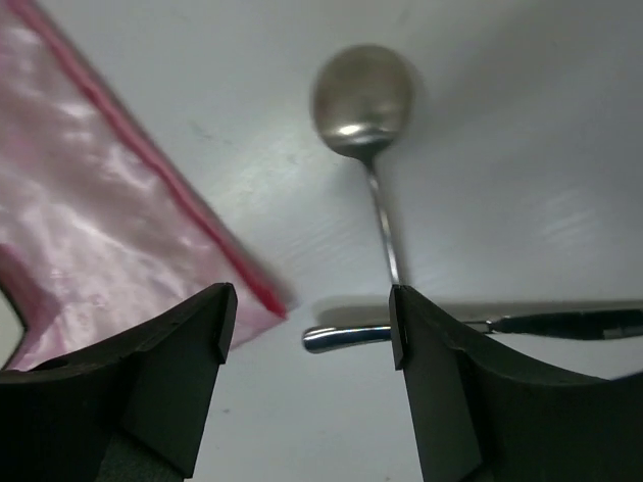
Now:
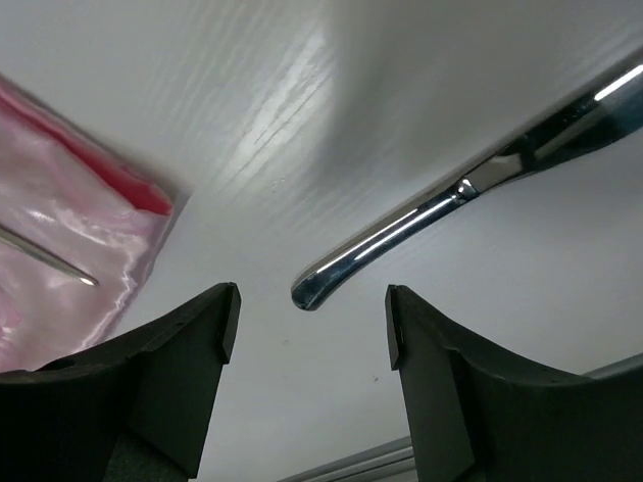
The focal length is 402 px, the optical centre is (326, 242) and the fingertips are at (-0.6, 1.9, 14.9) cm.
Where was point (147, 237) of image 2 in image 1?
[255, 329]
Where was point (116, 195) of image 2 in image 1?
[250, 294]
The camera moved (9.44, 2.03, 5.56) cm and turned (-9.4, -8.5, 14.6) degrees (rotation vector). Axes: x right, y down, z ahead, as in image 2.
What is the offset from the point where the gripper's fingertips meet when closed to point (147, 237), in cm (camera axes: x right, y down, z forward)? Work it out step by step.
Match in image 1: (255, 329)
Lens distortion: small
With the camera's turn undone = (255, 329) rotated by (9.4, 8.5, -14.6) degrees = (331, 269)
Disparity in x = 331 - 147 = 184 px
Pixels from centre = 331 - 326 = 5 px
Depth = (focal length · move right - pixels from centre · move ahead) / disparity = (402 · 9.44 - 5 · 5.56) / 184 = (3794.88 - 27.8) / 184 = 3767.08 / 184 = 20.5 cm
Right of the camera = (x - centre x) · depth / focal length = (147 - 326) · 20.5 / 402 = -9.1 cm
Down from the camera = (y - centre y) · depth / focal length = (237 - 242) · 20.5 / 402 = -0.3 cm
Offset = (right, down, depth) - fingertips = (-9.1, -0.3, 20.5) - (-0.6, 1.9, 14.9) = (-8.5, -2.2, 5.6) cm
Between the fingers? no
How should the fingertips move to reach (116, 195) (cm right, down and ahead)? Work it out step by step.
Match in image 1: (250, 294)
Lens distortion: small
With the camera's turn undone = (250, 294) rotated by (9.4, 8.5, -14.6) degrees = (317, 238)
Disparity in x = 317 - 116 = 201 px
Pixels from centre = 317 - 326 = -9 px
Depth = (focal length · move right - pixels from centre · move ahead) / disparity = (402 · 9.44 - (-9) · 5.56) / 201 = (3794.88 - (-50.04)) / 201 = 3844.92 / 201 = 19.1 cm
Right of the camera = (x - centre x) · depth / focal length = (116 - 326) · 19.1 / 402 = -10.0 cm
Down from the camera = (y - centre y) · depth / focal length = (195 - 242) · 19.1 / 402 = -2.2 cm
Offset = (right, down, depth) - fingertips = (-10.0, -2.2, 19.1) - (-0.6, 1.9, 14.9) = (-9.4, -4.1, 4.2) cm
Between the fingers? no
